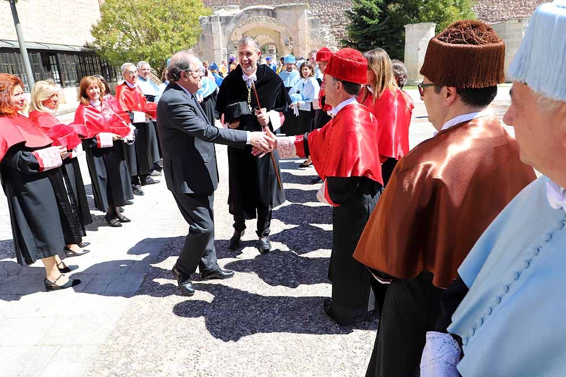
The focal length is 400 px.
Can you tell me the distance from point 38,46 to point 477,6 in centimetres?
3439

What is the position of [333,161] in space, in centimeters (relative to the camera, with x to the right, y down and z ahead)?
(34, -18, 269)

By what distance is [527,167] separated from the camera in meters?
1.58

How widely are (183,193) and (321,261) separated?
1.67 m

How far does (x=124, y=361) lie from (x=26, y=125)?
2.23m

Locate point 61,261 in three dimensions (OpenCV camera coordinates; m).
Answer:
(-2.30, 0.75, 4.19)

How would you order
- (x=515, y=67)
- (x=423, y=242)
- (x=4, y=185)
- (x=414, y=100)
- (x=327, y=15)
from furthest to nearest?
(x=327, y=15) > (x=414, y=100) > (x=4, y=185) > (x=423, y=242) > (x=515, y=67)

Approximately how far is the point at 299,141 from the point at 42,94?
9.13ft

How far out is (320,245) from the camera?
4.58 meters

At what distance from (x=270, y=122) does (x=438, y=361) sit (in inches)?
135

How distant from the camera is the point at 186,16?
82.2 feet

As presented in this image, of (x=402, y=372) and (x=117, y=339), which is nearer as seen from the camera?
(x=402, y=372)

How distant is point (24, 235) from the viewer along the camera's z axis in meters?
3.62

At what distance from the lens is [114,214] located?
218 inches

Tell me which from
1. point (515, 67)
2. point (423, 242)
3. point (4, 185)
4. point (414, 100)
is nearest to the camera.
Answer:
point (515, 67)

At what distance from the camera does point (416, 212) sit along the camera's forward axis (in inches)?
60.0

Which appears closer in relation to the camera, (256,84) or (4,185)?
(4,185)

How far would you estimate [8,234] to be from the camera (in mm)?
5207

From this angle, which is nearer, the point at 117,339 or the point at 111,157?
the point at 117,339

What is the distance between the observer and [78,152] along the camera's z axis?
521cm

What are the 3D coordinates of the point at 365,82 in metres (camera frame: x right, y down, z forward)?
(0.58, -0.74, 2.80)

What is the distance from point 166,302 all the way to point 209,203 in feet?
3.09

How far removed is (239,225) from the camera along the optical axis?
4500mm
